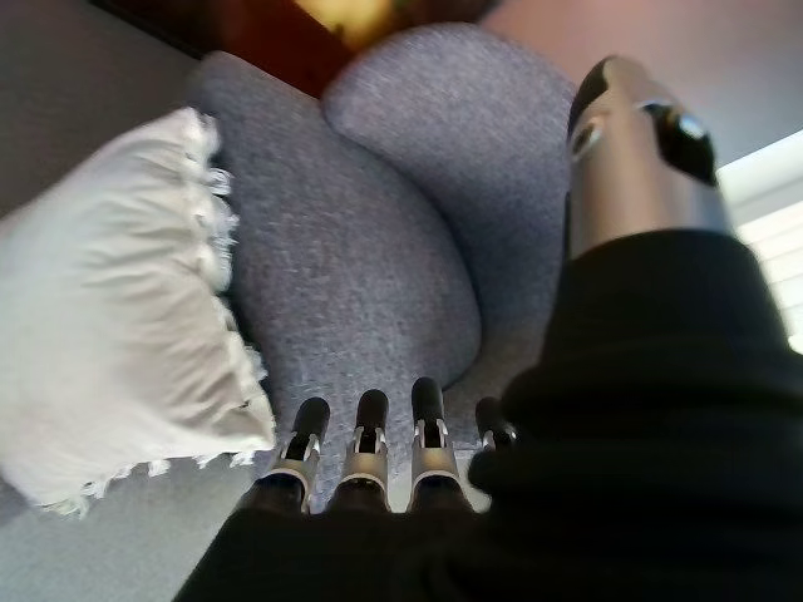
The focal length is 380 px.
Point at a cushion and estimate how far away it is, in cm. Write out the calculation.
Location: (113, 339)
Edge pixels: (83, 162), (140, 464)
Span in pixels = √((140 − 83)² + (464 − 162)²) = 307 px
True span ≈ 32.8 cm
Depth = focal length × true span / span in pixels = 380 × 32.8 / 307 = 40.6 cm
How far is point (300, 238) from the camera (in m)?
0.506
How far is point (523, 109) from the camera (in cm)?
78.3
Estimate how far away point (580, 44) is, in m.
1.006
